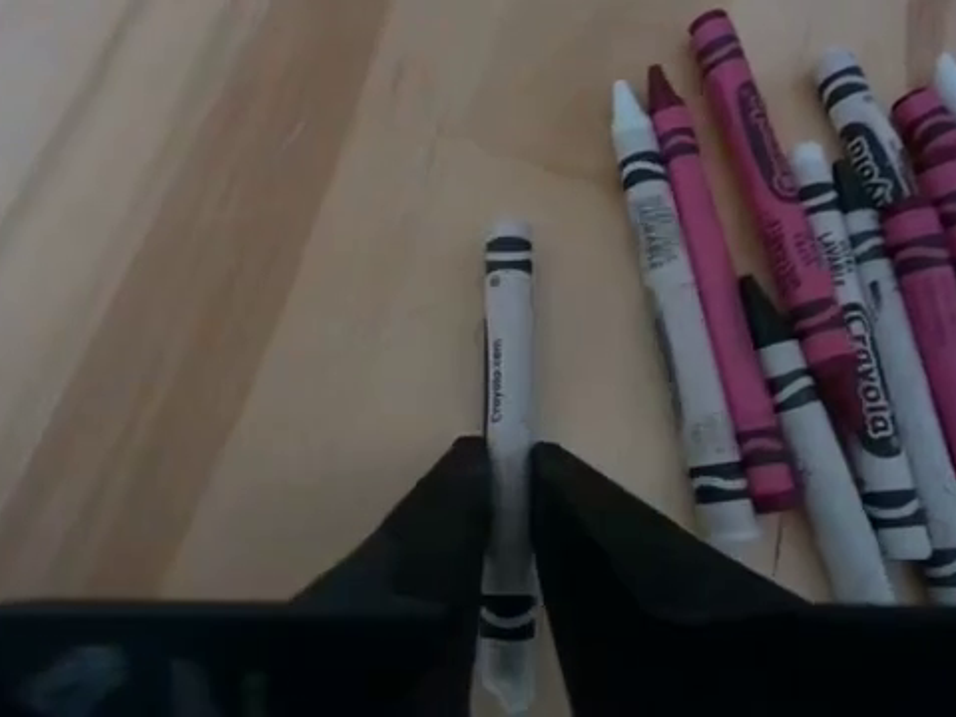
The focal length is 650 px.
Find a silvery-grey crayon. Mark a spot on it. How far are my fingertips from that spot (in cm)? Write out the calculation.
Where the fingertips would meet: at (513, 476), depth ≈ 11.0 cm
Silvery-grey crayon: at (712, 451), depth ≈ 9.4 cm
Forward = object depth - fingertip depth = 9.4 - 11.0 = -1.6 cm
Right of the fingertips ≈ 2.8 cm
Down from the fingertips ≈ -0.6 cm
Total distance = √(forward² + right² + down²) = √((-1.6)² + 2.8² + (-0.6)²) = 3.3 cm
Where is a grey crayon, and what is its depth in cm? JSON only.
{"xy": [831, 498], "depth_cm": 9.8}
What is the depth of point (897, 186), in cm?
10.9
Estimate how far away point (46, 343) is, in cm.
9.0
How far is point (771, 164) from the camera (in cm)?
10.8
